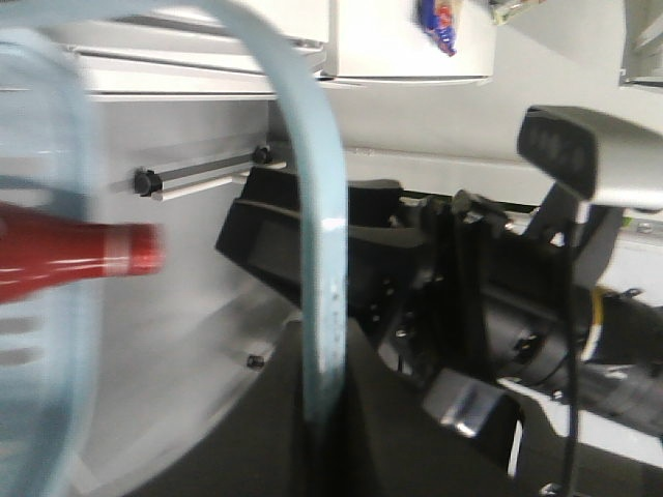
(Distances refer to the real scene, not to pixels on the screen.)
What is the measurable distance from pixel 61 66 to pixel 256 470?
0.774 ft

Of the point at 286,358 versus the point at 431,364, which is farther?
the point at 431,364

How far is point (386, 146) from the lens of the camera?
4.898 feet

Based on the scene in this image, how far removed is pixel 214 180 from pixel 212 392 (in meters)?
0.676

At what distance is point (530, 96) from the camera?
130.0 centimetres

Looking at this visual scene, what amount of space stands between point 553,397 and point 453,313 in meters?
0.069

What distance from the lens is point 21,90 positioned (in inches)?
9.77

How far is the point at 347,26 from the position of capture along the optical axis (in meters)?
0.493

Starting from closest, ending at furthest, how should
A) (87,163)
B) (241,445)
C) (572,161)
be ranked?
(241,445), (572,161), (87,163)

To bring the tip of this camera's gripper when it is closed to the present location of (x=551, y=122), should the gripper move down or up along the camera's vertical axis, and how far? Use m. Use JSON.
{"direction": "up", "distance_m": 0.068}

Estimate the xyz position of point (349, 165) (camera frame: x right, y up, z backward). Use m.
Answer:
(0.091, 0.180, -1.536)

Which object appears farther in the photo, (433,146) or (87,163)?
(433,146)

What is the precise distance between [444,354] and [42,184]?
0.712 feet

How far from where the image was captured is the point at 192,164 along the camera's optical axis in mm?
1333

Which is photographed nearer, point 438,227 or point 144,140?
point 438,227

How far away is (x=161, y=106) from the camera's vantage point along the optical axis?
3.968ft

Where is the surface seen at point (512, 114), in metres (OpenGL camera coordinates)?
(0.502, 0.287, -1.329)

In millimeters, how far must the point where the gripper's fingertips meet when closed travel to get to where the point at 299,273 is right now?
75

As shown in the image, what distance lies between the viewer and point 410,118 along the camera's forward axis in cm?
144.5

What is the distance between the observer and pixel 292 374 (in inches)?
3.51

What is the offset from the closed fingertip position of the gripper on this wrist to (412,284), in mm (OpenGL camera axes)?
(34, 8, -66)

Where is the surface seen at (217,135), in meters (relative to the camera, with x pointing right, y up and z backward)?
(-0.284, 0.248, -1.407)

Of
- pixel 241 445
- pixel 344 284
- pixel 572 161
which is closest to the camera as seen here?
pixel 241 445

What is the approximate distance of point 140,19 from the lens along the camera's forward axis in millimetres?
287

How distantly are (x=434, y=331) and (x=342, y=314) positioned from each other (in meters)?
0.121

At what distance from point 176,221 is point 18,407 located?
1068 mm

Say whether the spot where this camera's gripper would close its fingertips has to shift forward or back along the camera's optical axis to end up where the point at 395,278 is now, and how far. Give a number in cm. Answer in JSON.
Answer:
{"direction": "forward", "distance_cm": 6.7}
